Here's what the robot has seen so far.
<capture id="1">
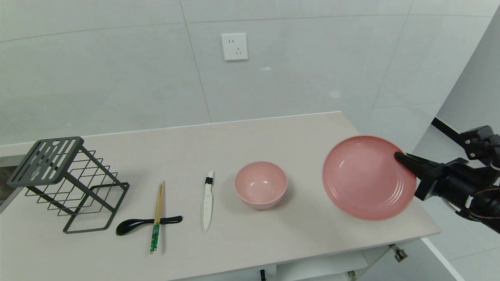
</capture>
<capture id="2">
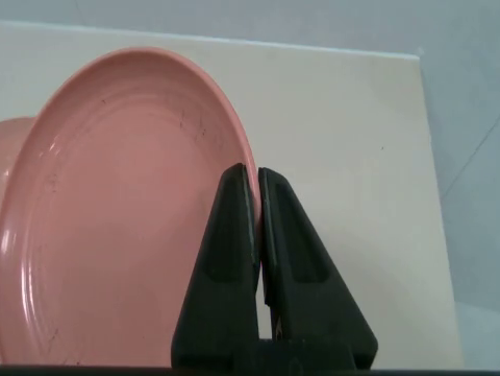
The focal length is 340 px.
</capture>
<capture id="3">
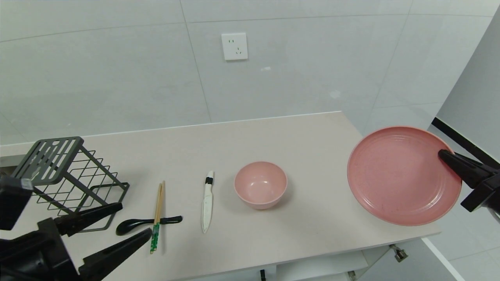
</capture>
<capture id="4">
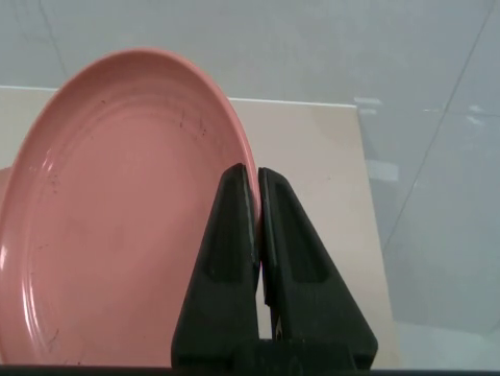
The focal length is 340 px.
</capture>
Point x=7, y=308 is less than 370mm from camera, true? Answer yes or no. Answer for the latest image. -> Yes.
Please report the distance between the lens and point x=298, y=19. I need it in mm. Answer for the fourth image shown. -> 577mm.
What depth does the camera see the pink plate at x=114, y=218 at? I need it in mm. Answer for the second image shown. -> 165mm.
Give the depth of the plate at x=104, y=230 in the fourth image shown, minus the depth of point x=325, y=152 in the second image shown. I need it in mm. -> -313mm.
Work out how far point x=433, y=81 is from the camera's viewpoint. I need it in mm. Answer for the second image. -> 579mm.
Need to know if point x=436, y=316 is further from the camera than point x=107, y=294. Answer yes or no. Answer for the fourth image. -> Yes.
